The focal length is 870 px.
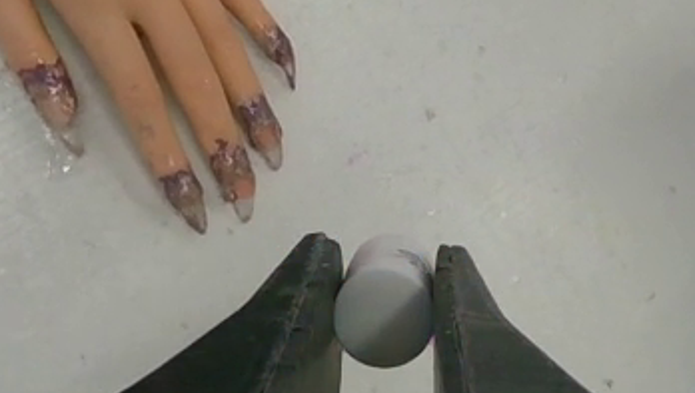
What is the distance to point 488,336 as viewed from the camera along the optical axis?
0.323 ft

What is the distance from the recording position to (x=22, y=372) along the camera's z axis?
0.31m

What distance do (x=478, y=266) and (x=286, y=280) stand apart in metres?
0.28

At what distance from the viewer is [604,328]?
0.41 m

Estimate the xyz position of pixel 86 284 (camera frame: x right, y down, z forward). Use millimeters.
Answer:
(-94, 32, 323)

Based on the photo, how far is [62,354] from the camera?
0.32 metres

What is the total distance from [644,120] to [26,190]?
294 mm

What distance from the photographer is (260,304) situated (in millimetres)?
112

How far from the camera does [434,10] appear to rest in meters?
0.39

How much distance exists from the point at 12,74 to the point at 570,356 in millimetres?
268

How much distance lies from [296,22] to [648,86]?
0.19 m

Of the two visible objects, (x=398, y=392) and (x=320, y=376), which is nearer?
(x=320, y=376)

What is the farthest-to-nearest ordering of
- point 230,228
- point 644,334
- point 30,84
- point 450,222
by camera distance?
point 644,334 > point 450,222 > point 230,228 > point 30,84

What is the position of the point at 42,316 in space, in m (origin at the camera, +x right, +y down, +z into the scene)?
(-0.107, 0.042, 0.317)

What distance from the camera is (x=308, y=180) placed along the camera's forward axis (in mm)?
361

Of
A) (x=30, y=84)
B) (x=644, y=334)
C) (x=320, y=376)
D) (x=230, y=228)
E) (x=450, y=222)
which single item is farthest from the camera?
(x=644, y=334)

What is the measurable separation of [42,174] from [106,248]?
3.5cm

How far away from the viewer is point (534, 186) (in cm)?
40.4

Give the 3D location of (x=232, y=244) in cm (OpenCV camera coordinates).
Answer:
(-4.4, 1.9, 34.6)

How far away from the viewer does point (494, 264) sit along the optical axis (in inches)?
15.41

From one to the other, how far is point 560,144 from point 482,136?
0.04 m

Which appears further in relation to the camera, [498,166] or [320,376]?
[498,166]

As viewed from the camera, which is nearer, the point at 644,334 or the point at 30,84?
the point at 30,84
